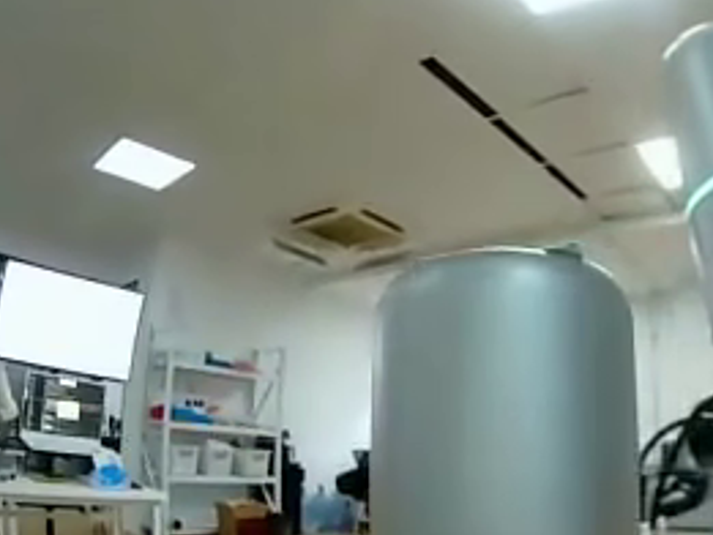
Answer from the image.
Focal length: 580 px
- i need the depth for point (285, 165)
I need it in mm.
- 3657 mm
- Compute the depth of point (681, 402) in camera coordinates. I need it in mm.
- 4138 mm
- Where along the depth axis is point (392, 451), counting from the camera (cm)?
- 8.9 cm
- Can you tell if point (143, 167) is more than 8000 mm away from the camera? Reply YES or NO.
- NO
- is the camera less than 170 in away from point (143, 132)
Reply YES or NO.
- YES
